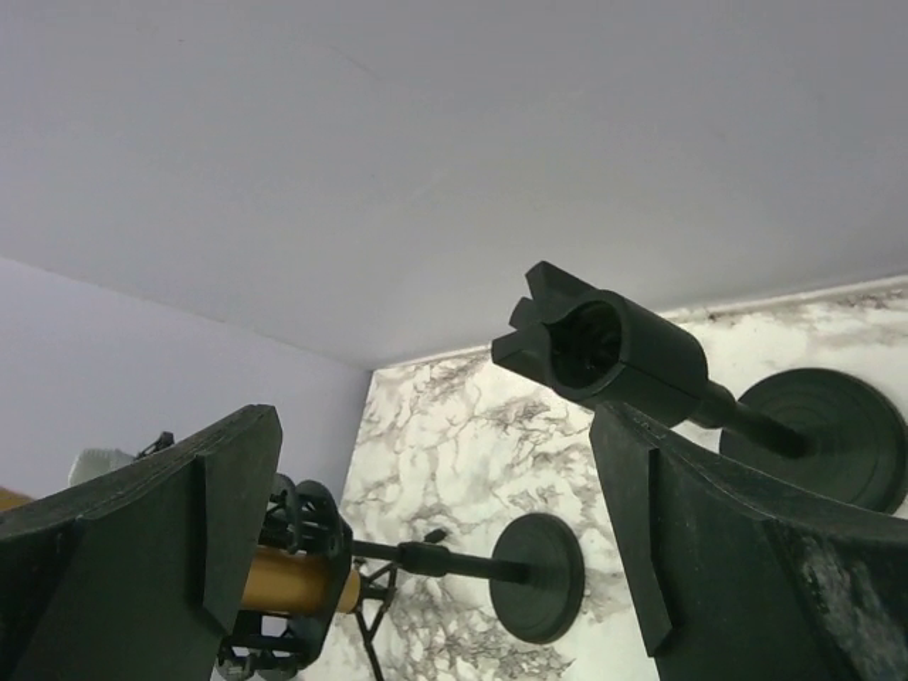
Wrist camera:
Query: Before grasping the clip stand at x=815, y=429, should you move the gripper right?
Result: yep
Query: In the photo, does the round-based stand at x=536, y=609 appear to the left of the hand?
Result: nope
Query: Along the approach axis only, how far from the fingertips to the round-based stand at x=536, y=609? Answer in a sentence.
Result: The fingertips would draw level with the round-based stand at x=536, y=609 after a forward move of 0.049 meters.
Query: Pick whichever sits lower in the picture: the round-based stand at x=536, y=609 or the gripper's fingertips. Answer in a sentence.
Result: The round-based stand at x=536, y=609 is lower in the picture.
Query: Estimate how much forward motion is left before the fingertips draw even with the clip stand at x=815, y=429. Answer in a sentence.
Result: Only counting the approach direction, the clip stand at x=815, y=429 is forward of the fingertip plane by 0.095 meters.
